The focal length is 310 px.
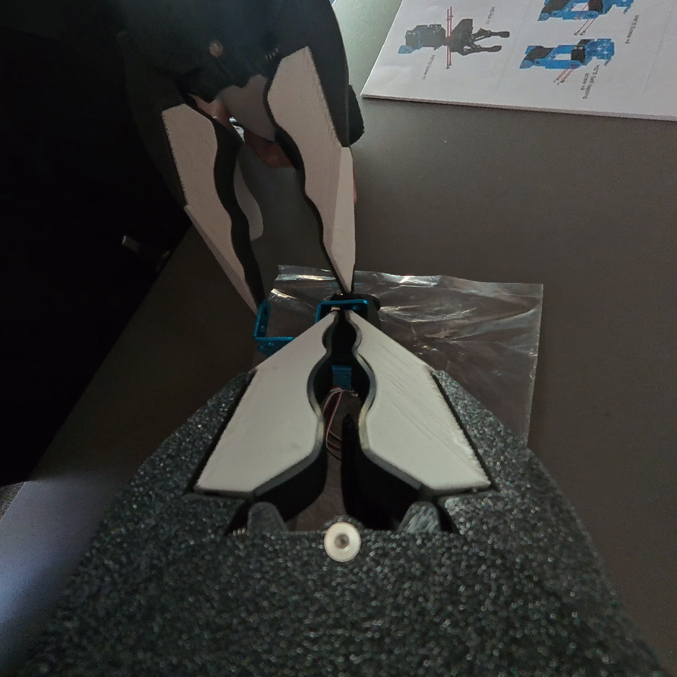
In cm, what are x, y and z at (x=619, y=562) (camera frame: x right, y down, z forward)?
(13.2, 10.6, 13.8)

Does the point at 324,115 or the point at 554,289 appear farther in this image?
the point at 554,289

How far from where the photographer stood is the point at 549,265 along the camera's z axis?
18.1 centimetres

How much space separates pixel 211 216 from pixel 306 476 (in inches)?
5.32

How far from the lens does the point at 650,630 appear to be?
0.130 m

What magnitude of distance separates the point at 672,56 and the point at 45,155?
38.1cm

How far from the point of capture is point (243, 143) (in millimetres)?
279

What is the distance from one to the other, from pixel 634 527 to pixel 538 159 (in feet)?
0.702

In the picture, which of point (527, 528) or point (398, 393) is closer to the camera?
point (527, 528)

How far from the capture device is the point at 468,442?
7.2 centimetres

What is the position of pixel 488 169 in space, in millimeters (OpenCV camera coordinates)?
(102, -113, 207)

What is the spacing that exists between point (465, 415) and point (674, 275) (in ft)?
0.578

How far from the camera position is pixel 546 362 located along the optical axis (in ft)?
0.554

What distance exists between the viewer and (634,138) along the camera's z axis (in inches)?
7.24

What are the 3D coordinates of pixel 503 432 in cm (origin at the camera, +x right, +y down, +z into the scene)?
(4.1, 2.3, 7.4)

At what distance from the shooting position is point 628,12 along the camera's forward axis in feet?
0.664

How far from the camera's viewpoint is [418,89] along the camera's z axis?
0.785 feet

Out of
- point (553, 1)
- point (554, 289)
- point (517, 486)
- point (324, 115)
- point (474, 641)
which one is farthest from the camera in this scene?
point (553, 1)

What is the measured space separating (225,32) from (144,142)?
0.059m

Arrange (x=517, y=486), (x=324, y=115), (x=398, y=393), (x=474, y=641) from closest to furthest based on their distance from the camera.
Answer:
(x=474, y=641), (x=517, y=486), (x=398, y=393), (x=324, y=115)

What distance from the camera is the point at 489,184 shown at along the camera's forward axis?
20.4 cm

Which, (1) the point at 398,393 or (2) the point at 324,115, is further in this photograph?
(2) the point at 324,115

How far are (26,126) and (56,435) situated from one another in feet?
0.731
